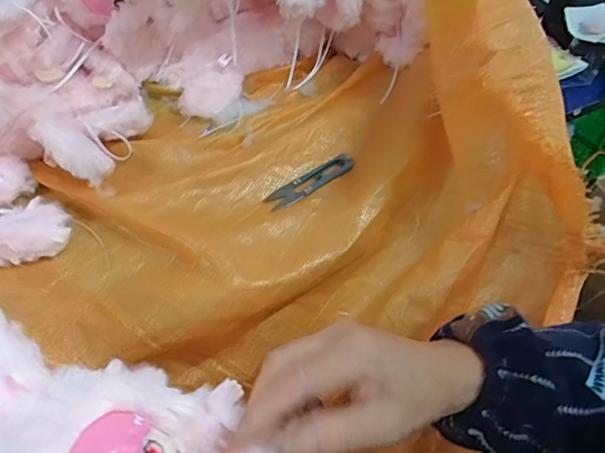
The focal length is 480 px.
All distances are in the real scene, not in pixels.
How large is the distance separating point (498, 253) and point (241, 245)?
236 mm

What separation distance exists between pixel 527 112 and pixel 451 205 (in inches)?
5.02

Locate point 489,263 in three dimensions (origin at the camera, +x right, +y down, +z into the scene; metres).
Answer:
(0.173, 0.033, 0.450)

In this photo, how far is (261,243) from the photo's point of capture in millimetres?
417

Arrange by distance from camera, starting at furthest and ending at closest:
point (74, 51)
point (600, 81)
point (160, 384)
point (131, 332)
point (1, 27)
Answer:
1. point (600, 81)
2. point (74, 51)
3. point (1, 27)
4. point (131, 332)
5. point (160, 384)

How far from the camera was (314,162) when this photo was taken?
488 mm

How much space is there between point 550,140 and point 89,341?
0.381 m

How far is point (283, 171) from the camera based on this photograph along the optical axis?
0.472 meters

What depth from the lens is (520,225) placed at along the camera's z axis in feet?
1.448

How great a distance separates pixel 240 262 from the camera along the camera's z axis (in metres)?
0.398

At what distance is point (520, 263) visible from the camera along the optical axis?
0.444 meters

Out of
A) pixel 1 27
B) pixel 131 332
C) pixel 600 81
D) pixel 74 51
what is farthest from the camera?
pixel 600 81

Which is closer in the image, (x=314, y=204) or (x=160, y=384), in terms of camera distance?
(x=160, y=384)

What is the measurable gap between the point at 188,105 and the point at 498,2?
321 millimetres

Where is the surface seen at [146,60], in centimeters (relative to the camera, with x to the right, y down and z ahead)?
(-17.6, -18.9, 53.3)

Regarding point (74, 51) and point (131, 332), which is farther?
point (74, 51)

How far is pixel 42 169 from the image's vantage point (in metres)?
0.450

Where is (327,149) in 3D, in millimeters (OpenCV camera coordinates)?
(26, -82, 498)

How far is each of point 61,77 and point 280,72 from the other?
246 mm

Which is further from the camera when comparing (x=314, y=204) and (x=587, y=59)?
(x=587, y=59)

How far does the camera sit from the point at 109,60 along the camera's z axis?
497 mm

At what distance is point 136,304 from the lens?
14.93 inches

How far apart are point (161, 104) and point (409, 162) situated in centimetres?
29.2
